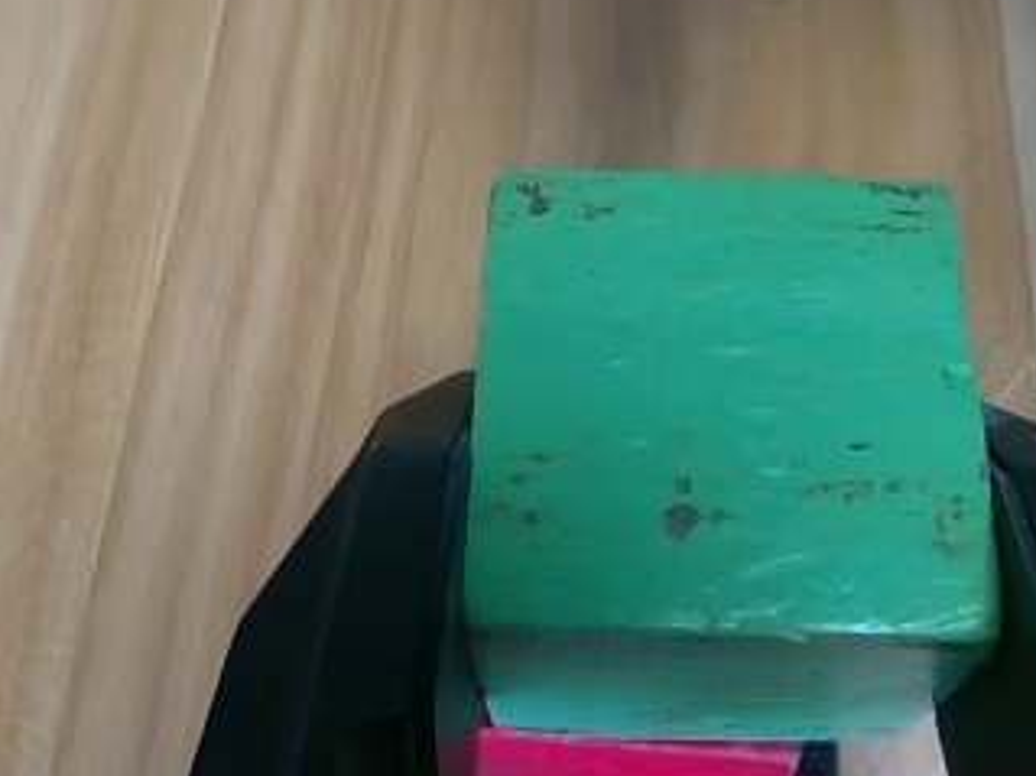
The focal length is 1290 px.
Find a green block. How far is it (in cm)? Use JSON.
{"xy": [732, 540], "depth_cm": 10.0}
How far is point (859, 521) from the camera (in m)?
0.101
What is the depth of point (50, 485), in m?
0.201
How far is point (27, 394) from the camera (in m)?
0.208
